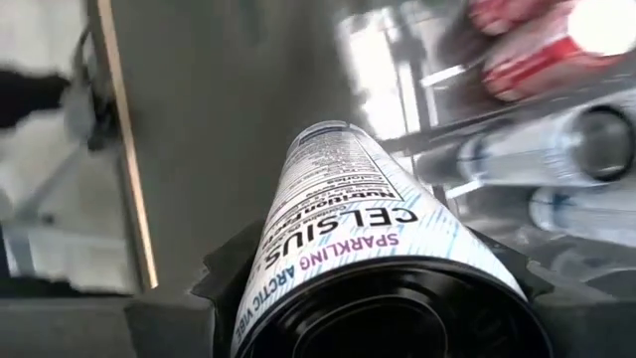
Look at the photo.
- quick check: point (422, 56) or point (318, 240) closer to cam?
- Point (318, 240)
- Taking the silver-white can near (368, 229) as the closer one, how much farther is point (386, 72)? No need to be exact.
- 30 cm
- Please tell me the depth of the side wall near (288, 248) as seen from the camera. No need to be exact.
- 7 cm
- How far away does point (564, 46) sit from the point where this was shot? No need to be exact.
- 26 cm
- How far into the scene is point (549, 89), counting from the camera? No need to be exact.
- 31 cm
- Which lies at a shorter distance from the camera: point (208, 326) or point (356, 148)?
- Point (208, 326)
- Taking depth into account, what's the distance between the silver-white can near (368, 229) and the side wall near (288, 248)? No need to be exact.
- 2 cm
